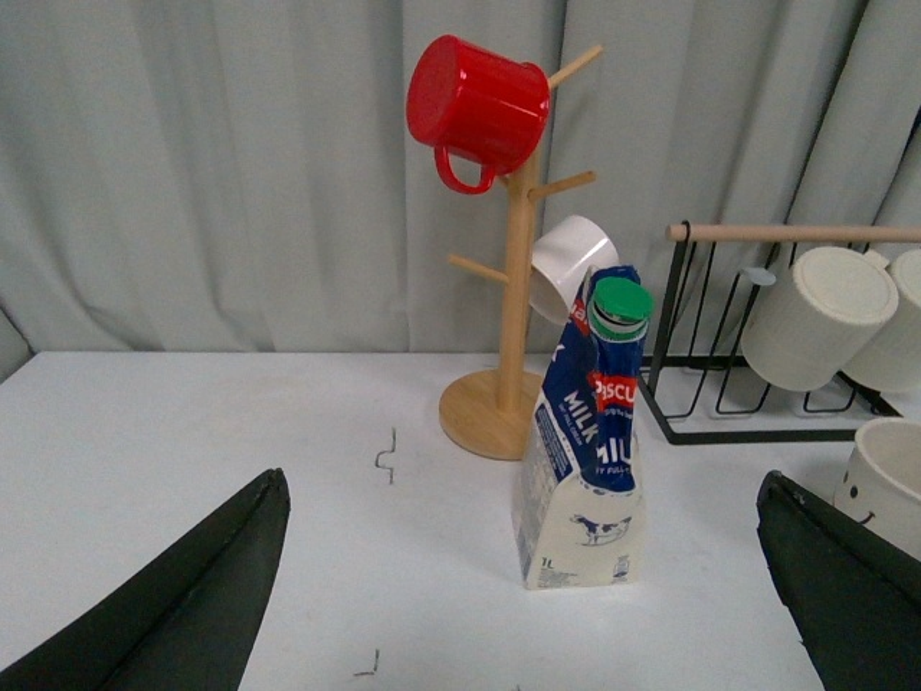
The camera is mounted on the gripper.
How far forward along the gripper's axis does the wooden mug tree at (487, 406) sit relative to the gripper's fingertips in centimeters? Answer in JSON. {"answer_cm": 35.5}
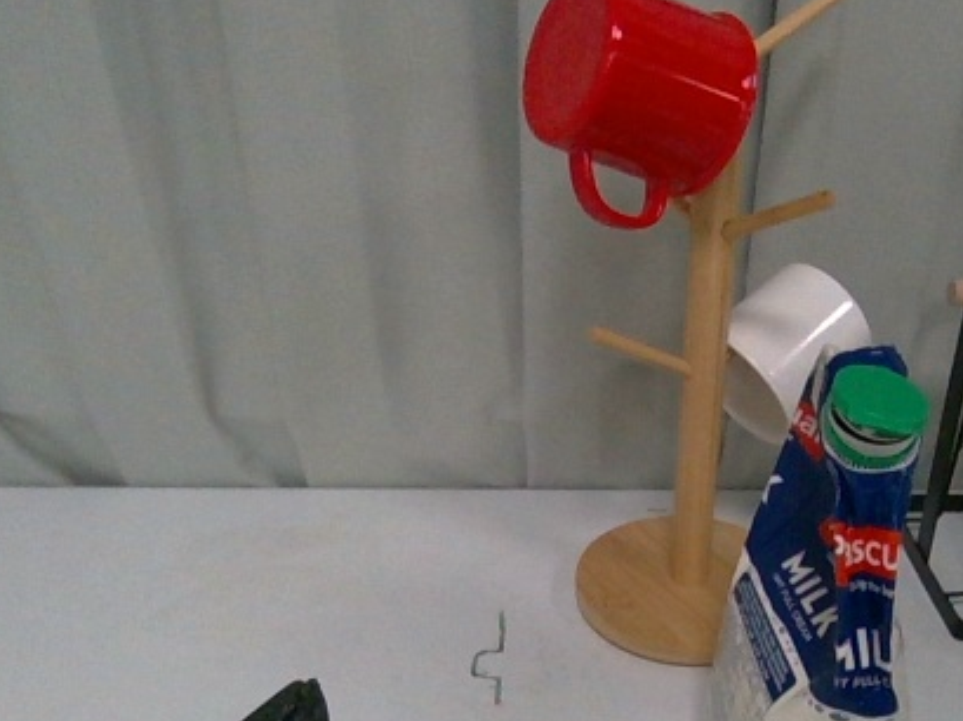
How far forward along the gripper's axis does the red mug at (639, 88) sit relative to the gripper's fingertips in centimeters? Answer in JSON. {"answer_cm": 29.7}
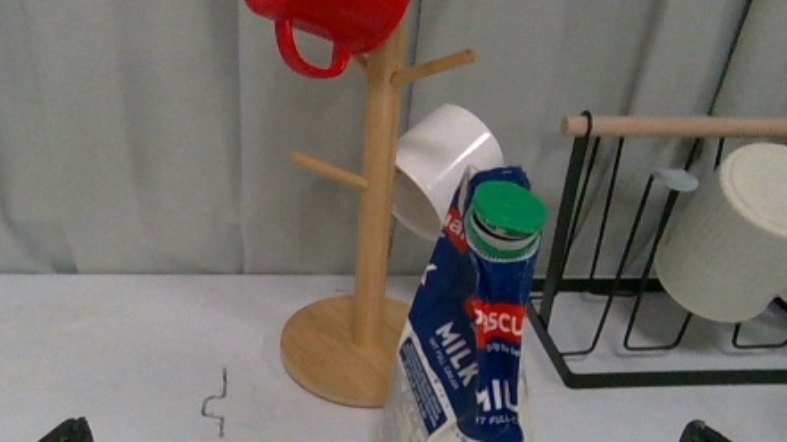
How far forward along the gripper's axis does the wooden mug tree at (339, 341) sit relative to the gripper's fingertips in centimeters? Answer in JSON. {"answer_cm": 35.5}
